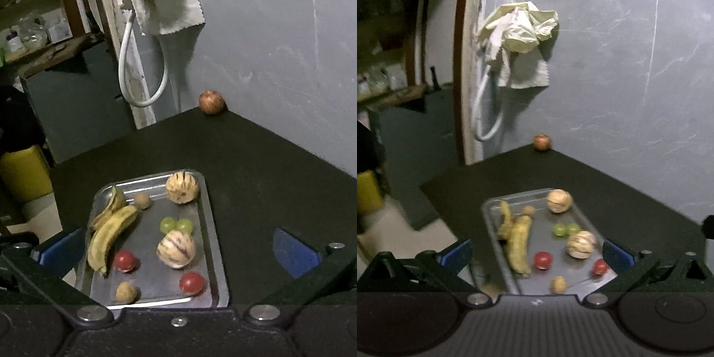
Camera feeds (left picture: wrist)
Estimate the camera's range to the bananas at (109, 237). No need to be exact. about 16 in
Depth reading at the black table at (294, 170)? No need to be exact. about 20 in
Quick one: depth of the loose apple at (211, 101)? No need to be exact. about 28 in
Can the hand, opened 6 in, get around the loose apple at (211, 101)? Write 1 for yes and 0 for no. 1
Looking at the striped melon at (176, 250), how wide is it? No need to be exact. about 2 in
